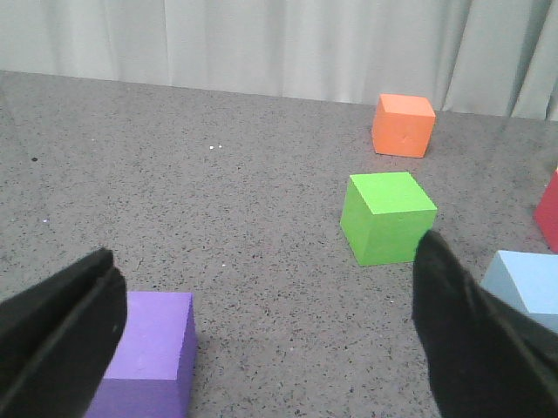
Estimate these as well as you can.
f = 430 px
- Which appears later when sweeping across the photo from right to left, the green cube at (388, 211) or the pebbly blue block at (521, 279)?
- the green cube
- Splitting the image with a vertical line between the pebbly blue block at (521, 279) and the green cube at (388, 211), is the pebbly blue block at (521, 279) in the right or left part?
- right
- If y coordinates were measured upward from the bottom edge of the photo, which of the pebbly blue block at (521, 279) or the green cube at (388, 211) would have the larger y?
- the green cube
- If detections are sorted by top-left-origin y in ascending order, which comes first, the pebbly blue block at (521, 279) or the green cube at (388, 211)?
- the green cube
